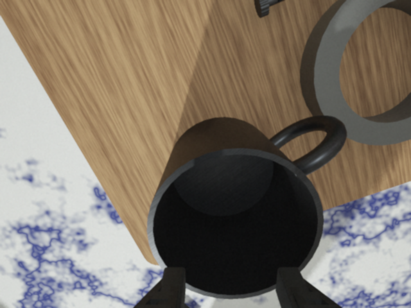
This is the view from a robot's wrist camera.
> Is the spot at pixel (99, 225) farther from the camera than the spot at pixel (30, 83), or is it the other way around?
The spot at pixel (99, 225).
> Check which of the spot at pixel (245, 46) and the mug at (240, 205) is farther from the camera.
The mug at (240, 205).
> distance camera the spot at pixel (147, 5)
6.5 inches.
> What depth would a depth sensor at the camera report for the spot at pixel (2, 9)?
6.4 inches.
